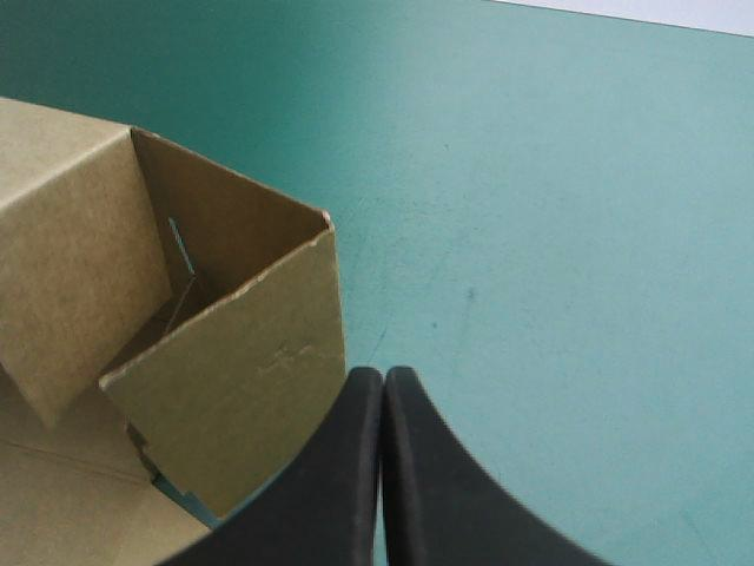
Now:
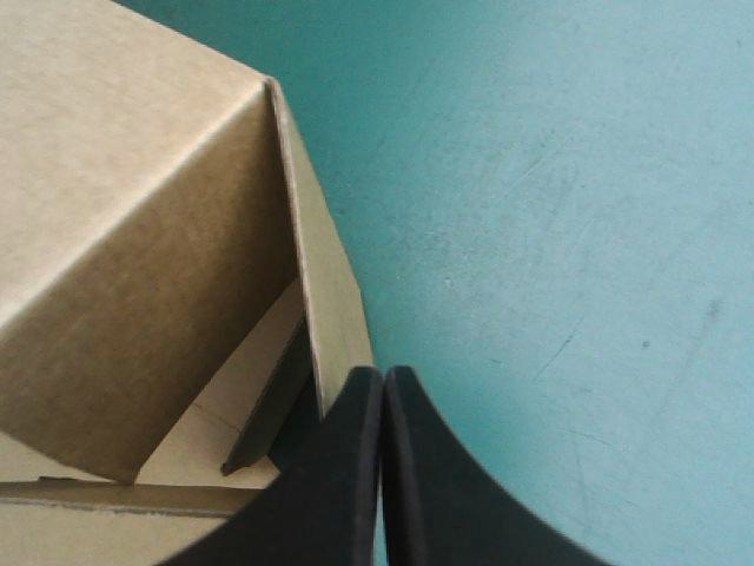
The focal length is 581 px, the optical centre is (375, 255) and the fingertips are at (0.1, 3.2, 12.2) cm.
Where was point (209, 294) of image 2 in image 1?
[104, 269]
